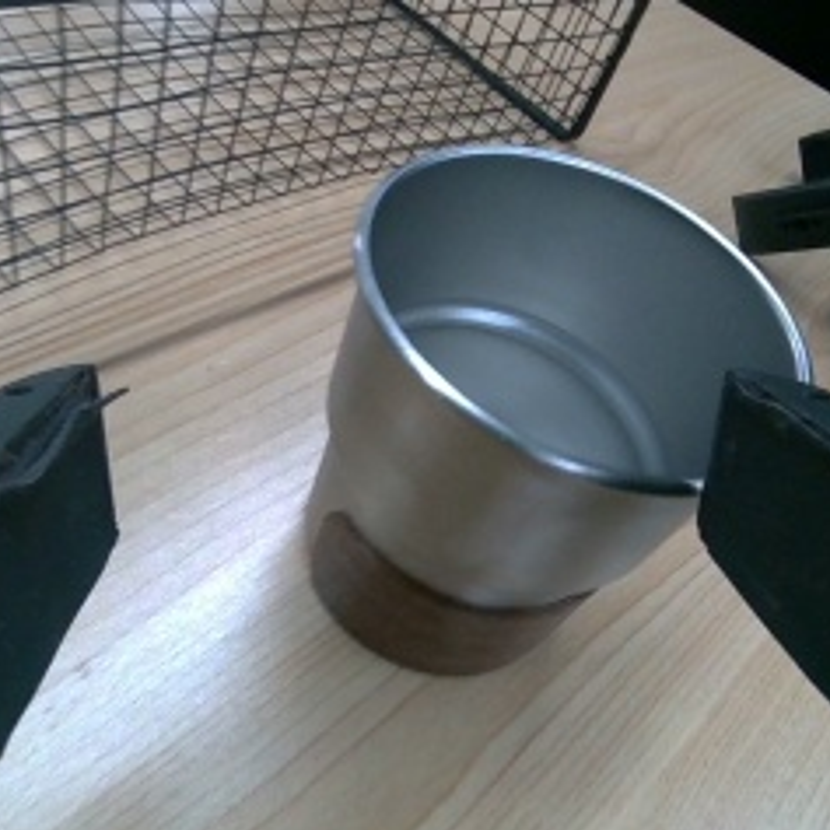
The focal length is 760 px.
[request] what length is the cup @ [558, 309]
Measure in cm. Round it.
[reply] roughly 11 cm
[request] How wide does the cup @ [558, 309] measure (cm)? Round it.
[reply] roughly 6 cm
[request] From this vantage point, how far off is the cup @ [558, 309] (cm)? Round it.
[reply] roughly 17 cm
